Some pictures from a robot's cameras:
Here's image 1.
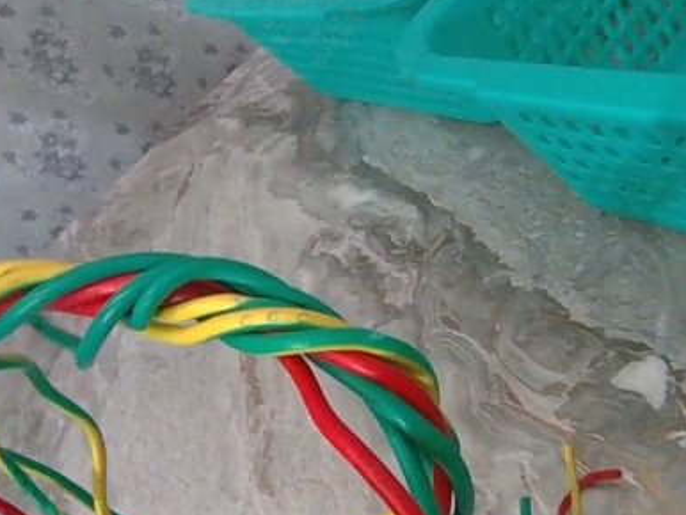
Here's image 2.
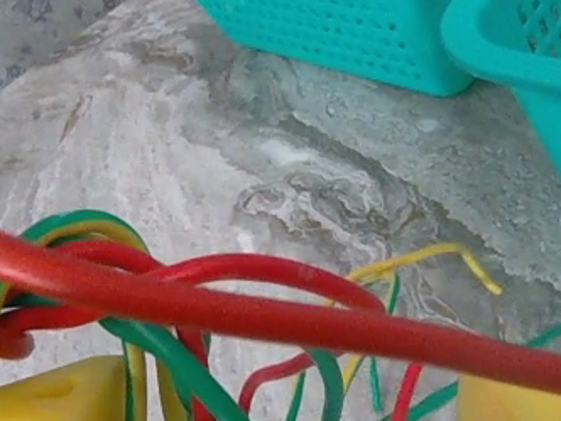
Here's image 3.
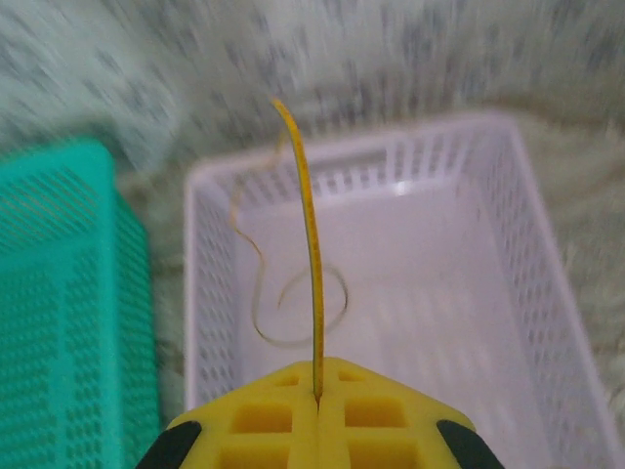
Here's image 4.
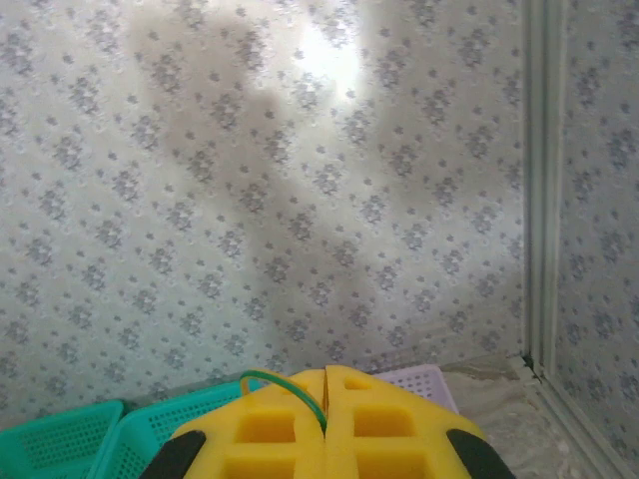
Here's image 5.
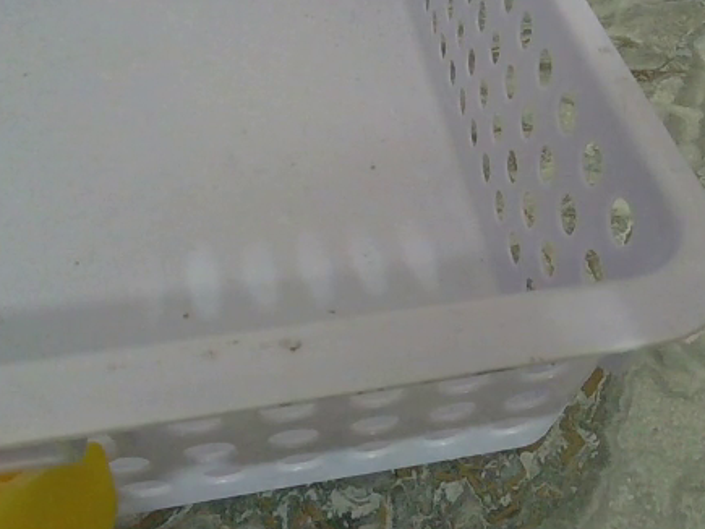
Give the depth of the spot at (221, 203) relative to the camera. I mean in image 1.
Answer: 19.9in
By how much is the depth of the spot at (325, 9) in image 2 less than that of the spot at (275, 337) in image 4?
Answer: 14.3in
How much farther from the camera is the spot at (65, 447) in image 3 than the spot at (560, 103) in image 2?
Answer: 4.6in
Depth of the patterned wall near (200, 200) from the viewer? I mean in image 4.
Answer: 23.2in
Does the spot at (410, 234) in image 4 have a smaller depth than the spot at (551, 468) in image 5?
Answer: No
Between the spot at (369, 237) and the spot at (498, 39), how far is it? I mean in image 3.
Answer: 7.7in
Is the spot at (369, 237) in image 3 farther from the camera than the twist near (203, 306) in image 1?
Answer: Yes
